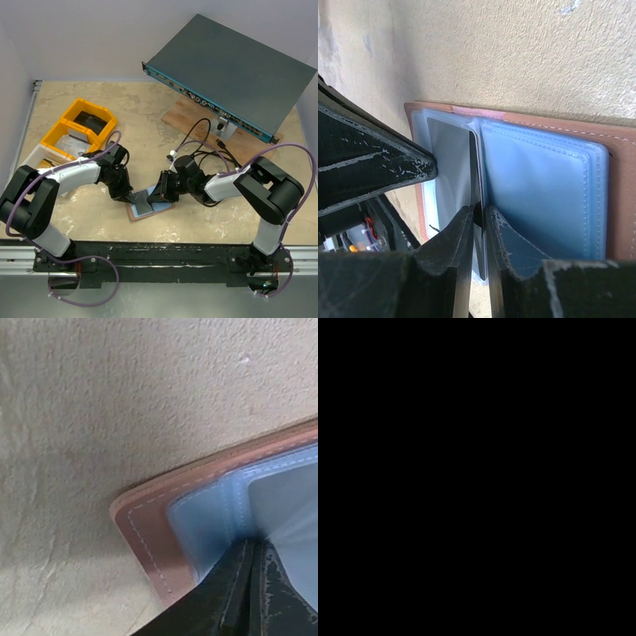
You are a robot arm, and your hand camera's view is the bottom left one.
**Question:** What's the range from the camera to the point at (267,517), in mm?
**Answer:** Depth: 138mm.

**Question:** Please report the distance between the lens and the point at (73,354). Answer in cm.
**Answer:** 9.5cm.

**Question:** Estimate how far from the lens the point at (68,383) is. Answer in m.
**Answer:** 0.099m or so.

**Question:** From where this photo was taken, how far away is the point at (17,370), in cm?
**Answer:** I'd say 9.5cm.

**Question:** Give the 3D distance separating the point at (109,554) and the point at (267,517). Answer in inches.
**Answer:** It's about 1.7in.

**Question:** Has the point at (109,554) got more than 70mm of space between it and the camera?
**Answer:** yes

